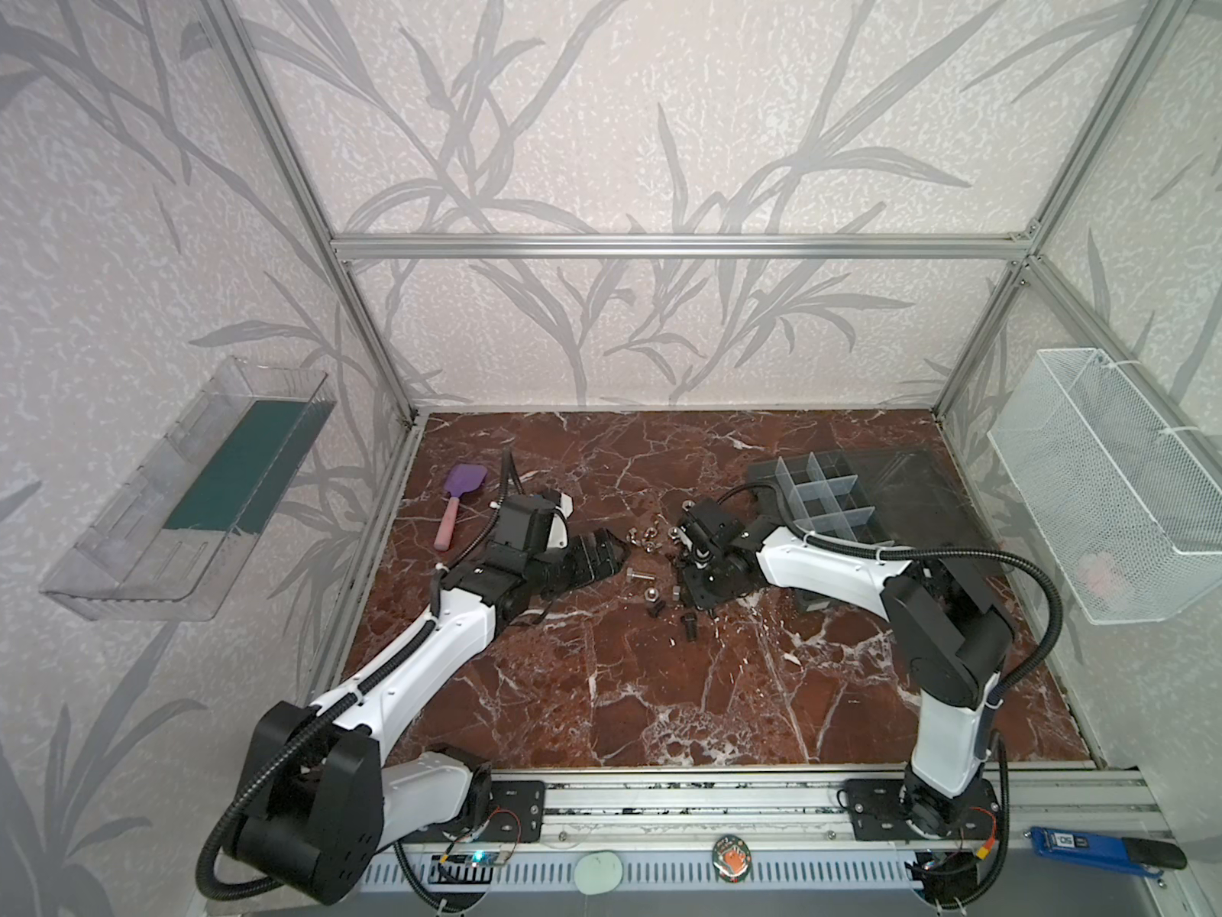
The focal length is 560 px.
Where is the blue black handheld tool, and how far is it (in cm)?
(1126, 855), 68.5 cm
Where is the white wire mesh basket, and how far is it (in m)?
(1149, 525), 0.625 m
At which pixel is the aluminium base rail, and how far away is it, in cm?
(668, 832), 73.8 cm
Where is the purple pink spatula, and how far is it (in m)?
(460, 479), 1.101 m
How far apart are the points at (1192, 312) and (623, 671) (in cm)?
90.9
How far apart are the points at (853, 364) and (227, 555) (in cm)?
111.8
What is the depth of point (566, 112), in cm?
83.1
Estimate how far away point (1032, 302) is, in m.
1.008
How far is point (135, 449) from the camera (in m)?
0.623
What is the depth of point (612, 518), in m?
1.066
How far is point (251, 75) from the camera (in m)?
0.758
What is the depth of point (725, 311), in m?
1.104
